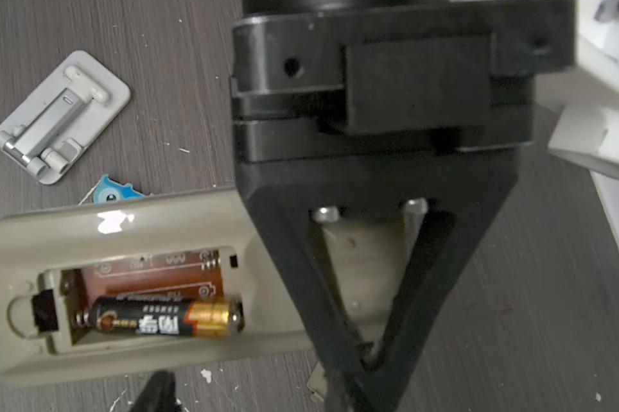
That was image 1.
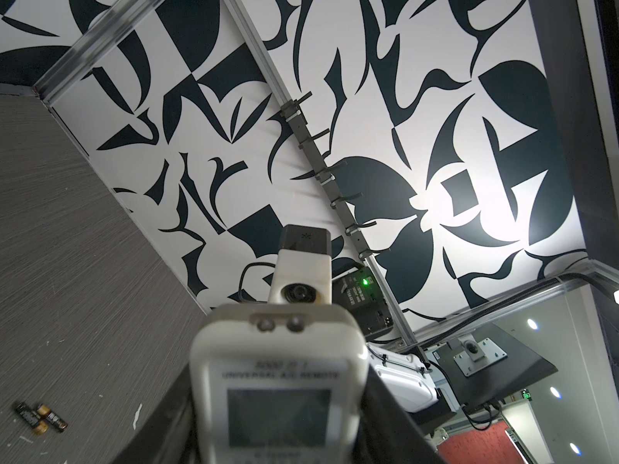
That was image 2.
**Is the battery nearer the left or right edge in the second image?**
Left

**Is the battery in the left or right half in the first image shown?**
Left

